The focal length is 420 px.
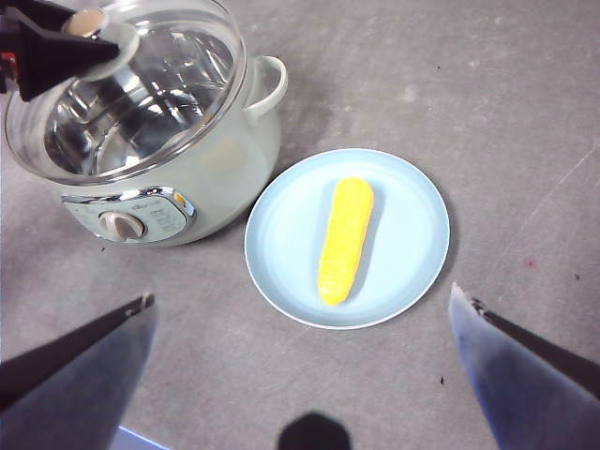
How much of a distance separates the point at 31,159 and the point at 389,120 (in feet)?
1.247

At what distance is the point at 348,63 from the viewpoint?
56.8cm

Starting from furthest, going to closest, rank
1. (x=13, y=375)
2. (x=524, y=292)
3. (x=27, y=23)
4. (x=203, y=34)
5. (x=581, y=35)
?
(x=581, y=35) > (x=203, y=34) > (x=524, y=292) > (x=27, y=23) > (x=13, y=375)

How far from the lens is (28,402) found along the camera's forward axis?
0.064 metres

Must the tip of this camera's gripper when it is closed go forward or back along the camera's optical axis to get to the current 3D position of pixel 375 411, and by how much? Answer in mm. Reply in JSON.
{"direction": "back", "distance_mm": 62}

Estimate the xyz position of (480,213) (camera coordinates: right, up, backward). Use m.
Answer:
(0.170, 0.010, -0.416)

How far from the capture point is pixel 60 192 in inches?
15.57

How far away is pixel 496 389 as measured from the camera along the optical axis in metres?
0.090

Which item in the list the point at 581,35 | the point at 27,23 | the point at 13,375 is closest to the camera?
the point at 13,375

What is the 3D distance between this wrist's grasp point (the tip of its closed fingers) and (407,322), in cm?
26.5

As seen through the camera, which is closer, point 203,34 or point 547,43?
point 203,34

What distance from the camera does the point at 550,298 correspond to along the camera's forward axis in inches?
14.25

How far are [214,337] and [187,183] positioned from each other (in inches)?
5.90

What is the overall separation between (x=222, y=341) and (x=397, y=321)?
165 mm

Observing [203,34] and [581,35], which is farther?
[581,35]

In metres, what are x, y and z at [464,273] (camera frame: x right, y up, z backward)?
(0.144, -0.046, -0.389)

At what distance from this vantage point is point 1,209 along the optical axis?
0.563 metres

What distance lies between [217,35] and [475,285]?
0.358 meters

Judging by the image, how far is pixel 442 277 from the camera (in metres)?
0.391

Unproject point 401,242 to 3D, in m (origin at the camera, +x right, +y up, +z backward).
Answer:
(0.092, -0.019, -0.413)

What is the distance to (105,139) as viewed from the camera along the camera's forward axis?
49.7 centimetres

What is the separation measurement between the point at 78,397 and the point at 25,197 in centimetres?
61.9

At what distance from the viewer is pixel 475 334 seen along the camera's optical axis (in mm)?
97

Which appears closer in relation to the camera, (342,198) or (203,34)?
(342,198)

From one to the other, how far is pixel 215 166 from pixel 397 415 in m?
0.350

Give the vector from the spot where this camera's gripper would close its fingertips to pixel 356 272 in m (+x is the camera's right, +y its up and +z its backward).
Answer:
(0.048, -0.021, -0.274)

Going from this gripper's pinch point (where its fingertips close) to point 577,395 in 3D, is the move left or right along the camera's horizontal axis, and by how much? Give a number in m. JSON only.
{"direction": "right", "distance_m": 0.042}
